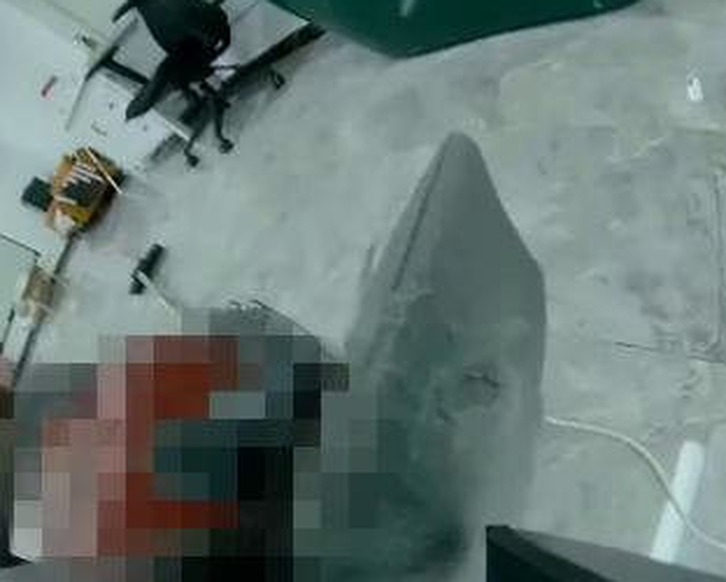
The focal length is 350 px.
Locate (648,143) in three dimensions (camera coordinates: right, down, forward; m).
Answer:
(0.467, -0.264, 0.498)

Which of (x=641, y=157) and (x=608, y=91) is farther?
(x=608, y=91)

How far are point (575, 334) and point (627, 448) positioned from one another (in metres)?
0.162

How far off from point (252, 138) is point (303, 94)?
281 mm

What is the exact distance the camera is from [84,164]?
3.137 m

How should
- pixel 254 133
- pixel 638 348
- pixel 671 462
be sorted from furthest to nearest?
pixel 254 133, pixel 638 348, pixel 671 462

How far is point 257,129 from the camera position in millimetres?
1465

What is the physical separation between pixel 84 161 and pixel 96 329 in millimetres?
2511

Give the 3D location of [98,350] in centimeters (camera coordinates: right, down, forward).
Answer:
(-139.7, 26.1, 158.3)

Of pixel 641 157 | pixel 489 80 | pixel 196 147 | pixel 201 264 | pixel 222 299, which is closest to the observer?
pixel 641 157

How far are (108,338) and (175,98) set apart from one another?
144.6 centimetres

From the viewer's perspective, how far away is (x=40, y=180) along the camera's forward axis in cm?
405.8

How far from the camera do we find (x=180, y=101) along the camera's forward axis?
1948 millimetres

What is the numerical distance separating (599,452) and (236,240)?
107.7 cm

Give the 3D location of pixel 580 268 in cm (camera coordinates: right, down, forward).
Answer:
(31.3, -4.1, 47.6)

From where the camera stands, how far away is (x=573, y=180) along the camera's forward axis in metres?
0.546

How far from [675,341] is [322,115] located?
114.4 cm

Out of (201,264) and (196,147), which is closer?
(201,264)

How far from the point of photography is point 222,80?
5.944 ft

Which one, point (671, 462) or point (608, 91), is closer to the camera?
point (671, 462)

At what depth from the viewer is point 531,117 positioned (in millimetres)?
656

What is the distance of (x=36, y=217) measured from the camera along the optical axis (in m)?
4.110

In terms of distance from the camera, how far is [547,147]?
0.603 m
